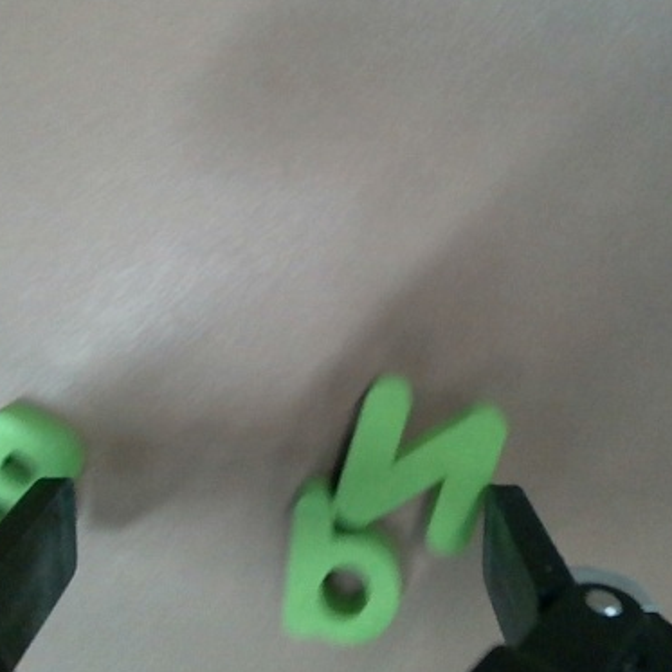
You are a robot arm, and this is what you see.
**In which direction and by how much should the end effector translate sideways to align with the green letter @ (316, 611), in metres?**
0.009 m right

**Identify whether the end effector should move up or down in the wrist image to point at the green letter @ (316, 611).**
Down

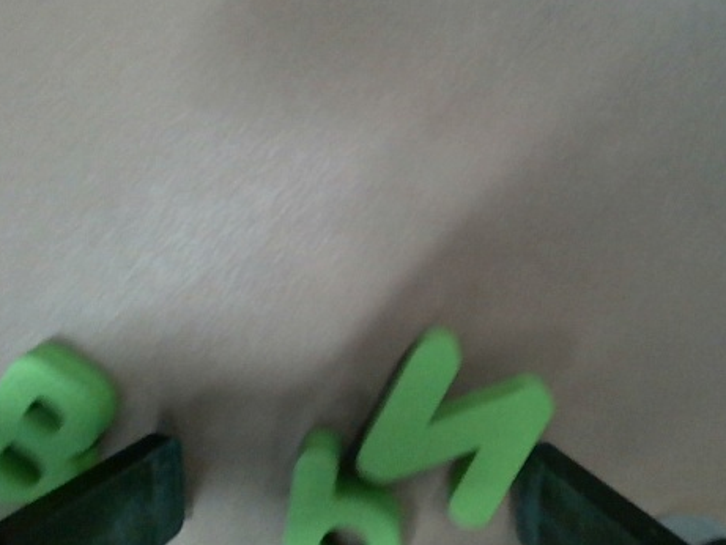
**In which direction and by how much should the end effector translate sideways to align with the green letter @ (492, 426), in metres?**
0.029 m right

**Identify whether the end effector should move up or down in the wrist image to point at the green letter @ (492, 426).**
Up

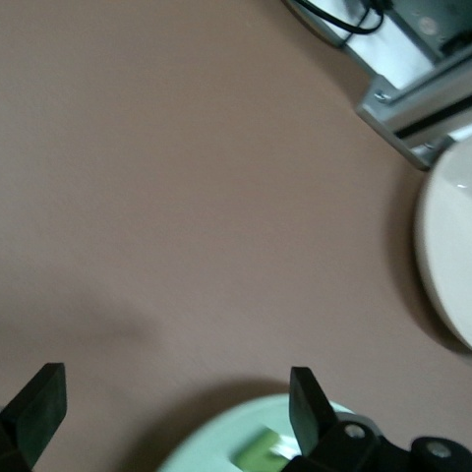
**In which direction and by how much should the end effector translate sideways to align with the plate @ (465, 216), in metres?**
0.252 m right

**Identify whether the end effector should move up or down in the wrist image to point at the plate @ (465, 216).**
Up

